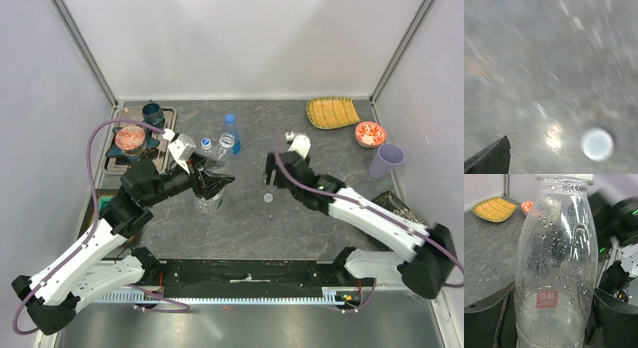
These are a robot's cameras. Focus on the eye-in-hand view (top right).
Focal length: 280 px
Would you mind estimating how wide the white cap near [597, 144] is?
1. 7.8 cm 2. 3.7 cm 3. 1.8 cm
-> 2.
